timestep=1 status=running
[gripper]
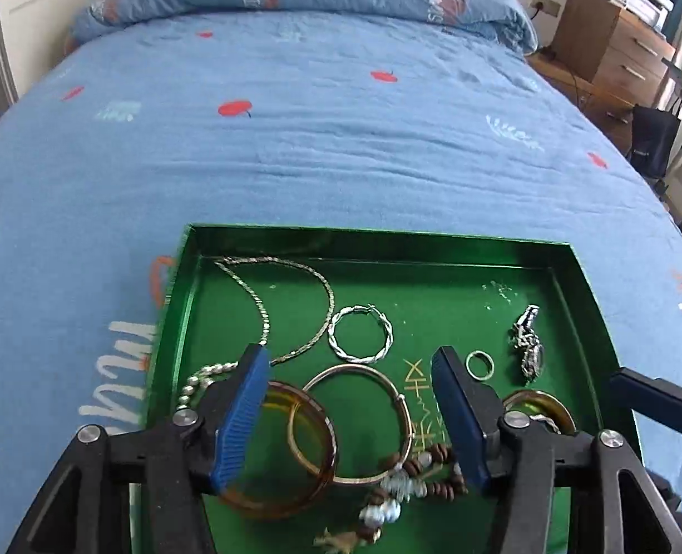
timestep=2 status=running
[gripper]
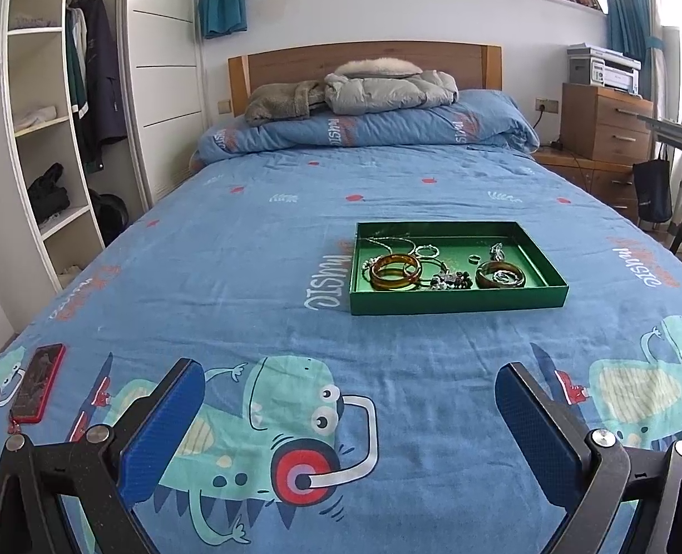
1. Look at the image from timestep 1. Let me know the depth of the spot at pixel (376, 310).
22.5 centimeters, roughly.
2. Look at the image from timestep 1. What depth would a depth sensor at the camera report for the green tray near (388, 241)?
Looks like 23.1 centimeters.
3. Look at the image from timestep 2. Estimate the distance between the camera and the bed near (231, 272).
It's roughly 55.5 centimeters from the lens.
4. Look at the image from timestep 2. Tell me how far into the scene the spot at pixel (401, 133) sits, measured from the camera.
About 133.8 centimeters from the camera.
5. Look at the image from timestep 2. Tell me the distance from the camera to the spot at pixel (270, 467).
Looks like 27.2 centimeters.
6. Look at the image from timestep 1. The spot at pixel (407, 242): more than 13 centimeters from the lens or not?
Yep.
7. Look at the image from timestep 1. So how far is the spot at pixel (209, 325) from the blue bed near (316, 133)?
Close to 24.1 centimeters.
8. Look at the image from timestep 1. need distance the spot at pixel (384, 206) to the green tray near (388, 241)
Just about 6.9 centimeters.
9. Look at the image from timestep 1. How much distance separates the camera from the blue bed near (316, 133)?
Roughly 34.8 centimeters.
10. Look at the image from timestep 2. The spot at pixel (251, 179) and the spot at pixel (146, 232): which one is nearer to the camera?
Pretty sure it's the spot at pixel (146, 232).
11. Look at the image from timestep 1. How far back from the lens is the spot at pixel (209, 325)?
20.7 centimeters, roughly.
